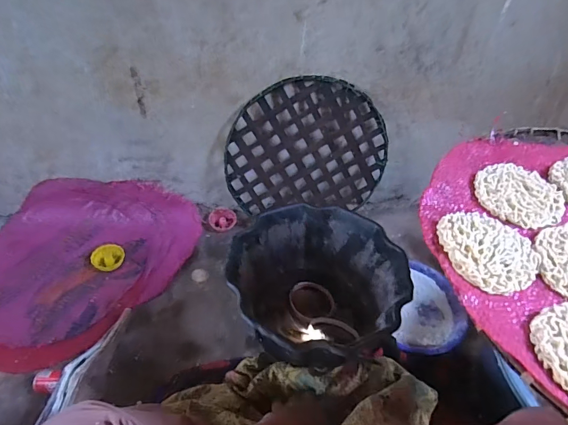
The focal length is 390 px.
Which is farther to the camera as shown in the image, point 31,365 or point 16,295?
point 16,295

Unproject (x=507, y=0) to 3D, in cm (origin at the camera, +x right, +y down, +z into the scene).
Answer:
(40.4, -38.3, 69.9)

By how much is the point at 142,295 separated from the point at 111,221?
0.739ft

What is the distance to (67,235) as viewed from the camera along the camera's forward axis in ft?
2.798

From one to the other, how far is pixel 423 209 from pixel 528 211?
9.2 centimetres

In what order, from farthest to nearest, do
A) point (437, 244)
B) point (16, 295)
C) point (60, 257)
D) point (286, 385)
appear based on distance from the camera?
point (60, 257) > point (16, 295) > point (286, 385) > point (437, 244)

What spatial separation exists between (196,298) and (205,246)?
0.137 metres

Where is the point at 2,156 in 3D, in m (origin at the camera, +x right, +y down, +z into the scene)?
(-0.565, -0.111, 0.776)

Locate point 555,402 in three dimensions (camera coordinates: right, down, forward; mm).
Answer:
(161, 113, 230)

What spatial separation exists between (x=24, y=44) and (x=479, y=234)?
2.457 ft

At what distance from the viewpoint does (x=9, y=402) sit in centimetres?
60.5

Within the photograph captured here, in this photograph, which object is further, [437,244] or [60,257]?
[60,257]

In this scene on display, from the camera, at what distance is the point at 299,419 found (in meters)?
0.568

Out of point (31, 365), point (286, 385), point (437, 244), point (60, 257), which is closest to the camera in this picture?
point (437, 244)

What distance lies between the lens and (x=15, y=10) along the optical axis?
61.7 cm

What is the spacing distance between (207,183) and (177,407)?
48.4 centimetres

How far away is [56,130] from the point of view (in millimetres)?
767

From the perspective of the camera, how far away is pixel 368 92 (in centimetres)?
78.4

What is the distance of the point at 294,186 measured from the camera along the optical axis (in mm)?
877

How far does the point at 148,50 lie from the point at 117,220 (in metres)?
0.396

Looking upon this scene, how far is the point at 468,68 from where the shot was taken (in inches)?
31.44

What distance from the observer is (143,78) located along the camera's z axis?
2.333ft

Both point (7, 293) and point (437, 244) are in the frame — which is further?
point (7, 293)
